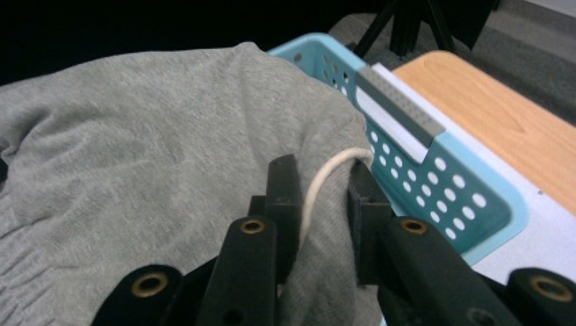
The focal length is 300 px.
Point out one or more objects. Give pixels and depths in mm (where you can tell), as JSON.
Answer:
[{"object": "white drawcord", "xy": [319, 174]}, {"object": "grey-and-white strip", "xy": [397, 112], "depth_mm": 200}]

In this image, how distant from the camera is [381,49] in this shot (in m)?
1.372

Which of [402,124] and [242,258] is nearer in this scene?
[242,258]

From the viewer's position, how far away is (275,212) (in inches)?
3.00

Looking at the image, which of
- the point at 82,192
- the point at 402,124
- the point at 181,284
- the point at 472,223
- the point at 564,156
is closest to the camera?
the point at 181,284

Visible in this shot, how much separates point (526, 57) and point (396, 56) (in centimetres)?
52.8

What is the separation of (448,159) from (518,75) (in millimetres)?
1365

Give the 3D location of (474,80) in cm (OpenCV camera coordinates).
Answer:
(21.7, -9.5, 34.0)

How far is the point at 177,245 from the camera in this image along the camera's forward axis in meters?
0.123

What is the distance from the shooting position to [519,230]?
0.140 m

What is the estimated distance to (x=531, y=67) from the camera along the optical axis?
1206 mm

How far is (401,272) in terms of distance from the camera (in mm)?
62

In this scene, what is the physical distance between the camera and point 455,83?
0.341 metres

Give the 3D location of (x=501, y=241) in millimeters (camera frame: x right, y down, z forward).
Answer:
(102, 37, 139)

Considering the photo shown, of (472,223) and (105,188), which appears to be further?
(472,223)

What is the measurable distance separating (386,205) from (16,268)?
151 mm

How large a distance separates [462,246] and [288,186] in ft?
0.539

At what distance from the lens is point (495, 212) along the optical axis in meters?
0.158
